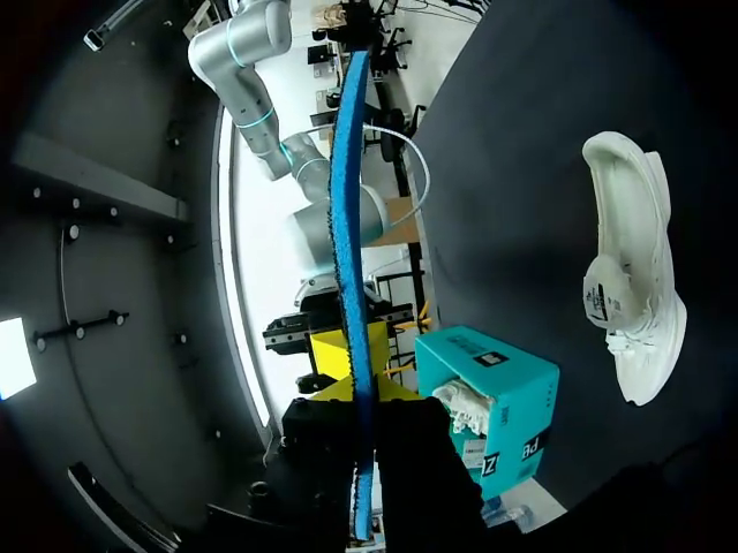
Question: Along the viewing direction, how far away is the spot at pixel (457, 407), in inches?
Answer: 20.6

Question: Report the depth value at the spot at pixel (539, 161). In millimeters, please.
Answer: 284

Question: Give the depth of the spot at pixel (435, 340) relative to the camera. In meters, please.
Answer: 0.599

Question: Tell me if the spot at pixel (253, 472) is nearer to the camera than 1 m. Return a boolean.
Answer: false

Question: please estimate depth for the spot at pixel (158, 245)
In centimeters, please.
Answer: 220.5

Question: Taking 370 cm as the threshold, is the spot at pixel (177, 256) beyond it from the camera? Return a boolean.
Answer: false

